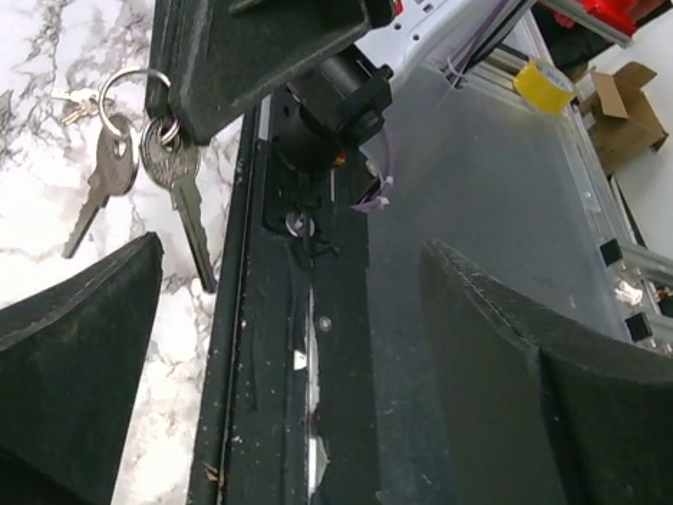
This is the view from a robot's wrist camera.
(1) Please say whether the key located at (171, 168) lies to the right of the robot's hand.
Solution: no
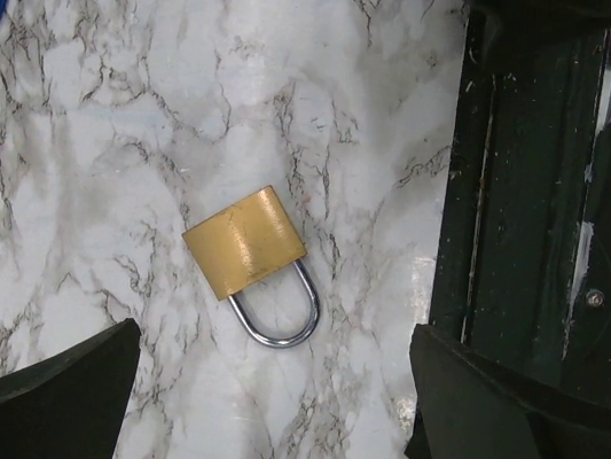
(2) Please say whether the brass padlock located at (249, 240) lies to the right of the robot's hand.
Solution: no
